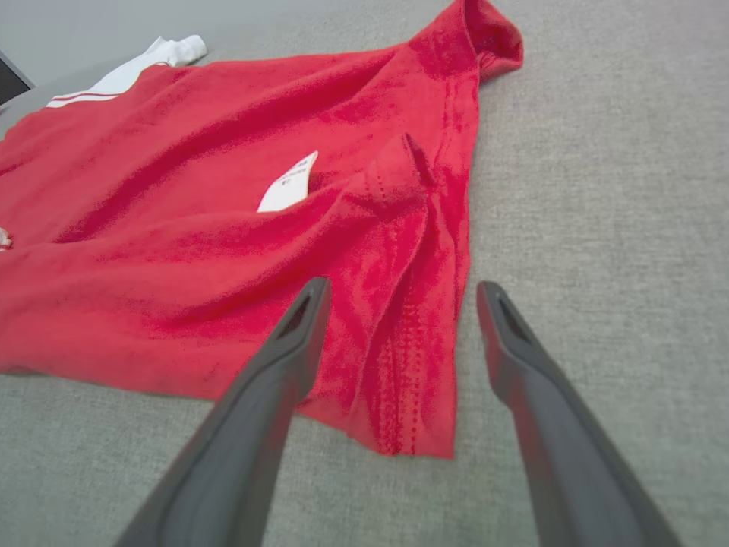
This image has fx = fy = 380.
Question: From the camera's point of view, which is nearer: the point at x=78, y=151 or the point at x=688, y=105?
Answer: the point at x=688, y=105

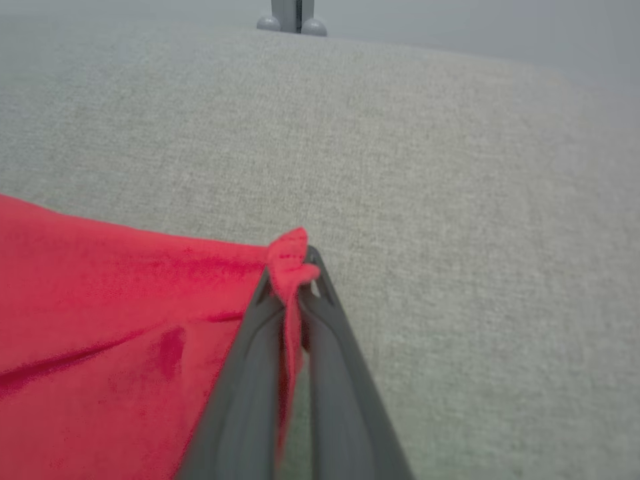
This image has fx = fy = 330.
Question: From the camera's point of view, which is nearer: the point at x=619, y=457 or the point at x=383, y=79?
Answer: the point at x=619, y=457

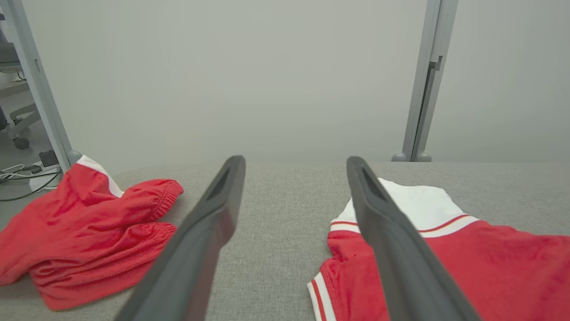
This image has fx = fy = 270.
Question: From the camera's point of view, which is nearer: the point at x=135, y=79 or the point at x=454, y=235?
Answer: the point at x=454, y=235

